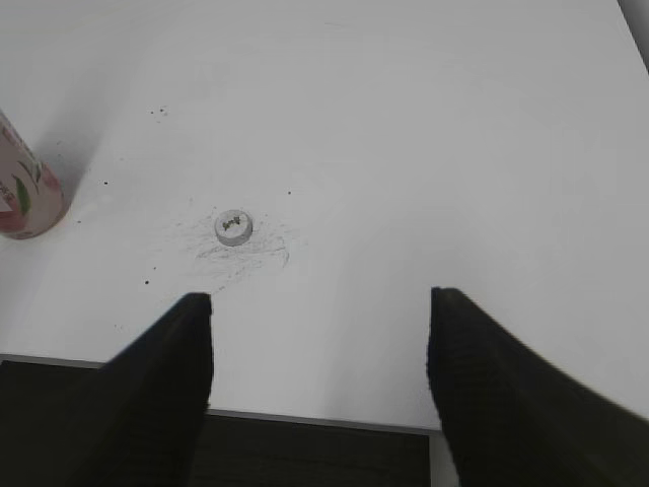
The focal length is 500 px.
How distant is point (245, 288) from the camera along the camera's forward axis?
0.389 meters

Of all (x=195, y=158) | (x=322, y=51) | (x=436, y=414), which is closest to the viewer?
(x=436, y=414)

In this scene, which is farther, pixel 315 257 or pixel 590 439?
pixel 315 257

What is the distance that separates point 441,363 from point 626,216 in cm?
37.4

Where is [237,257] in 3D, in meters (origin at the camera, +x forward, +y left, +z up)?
(0.406, 0.073, -0.026)

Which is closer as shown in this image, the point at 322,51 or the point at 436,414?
the point at 436,414

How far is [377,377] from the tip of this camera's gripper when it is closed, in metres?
0.241

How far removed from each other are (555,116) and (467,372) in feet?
1.475

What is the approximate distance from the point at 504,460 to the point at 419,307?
0.301 meters

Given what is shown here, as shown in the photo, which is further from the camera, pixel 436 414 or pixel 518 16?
pixel 518 16

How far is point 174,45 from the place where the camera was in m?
0.570

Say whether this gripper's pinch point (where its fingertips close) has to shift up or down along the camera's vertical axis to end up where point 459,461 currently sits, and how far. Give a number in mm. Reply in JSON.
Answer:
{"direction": "down", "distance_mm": 22}

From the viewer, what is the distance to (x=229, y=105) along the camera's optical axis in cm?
51.0

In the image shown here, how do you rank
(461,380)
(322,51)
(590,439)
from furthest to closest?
(322,51)
(461,380)
(590,439)

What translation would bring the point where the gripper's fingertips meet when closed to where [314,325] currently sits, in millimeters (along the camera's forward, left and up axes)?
(248, 8, -49)

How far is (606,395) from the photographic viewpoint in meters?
0.332

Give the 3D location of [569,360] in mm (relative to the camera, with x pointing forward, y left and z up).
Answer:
(347, -168, -94)

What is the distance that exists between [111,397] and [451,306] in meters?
0.067

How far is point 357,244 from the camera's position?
0.408 metres

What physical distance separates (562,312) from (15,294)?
1.367 feet

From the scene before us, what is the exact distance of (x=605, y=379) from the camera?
1.109 ft

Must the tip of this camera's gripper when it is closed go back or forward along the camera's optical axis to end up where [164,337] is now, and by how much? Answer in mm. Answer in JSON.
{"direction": "back", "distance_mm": 27}

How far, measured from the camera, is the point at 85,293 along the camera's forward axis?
39.1 cm

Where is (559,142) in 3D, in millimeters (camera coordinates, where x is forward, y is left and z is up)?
(459, -213, 75)

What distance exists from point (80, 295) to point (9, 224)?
0.083 meters

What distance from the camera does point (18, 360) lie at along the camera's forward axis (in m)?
0.370

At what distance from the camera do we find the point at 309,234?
1.364 feet
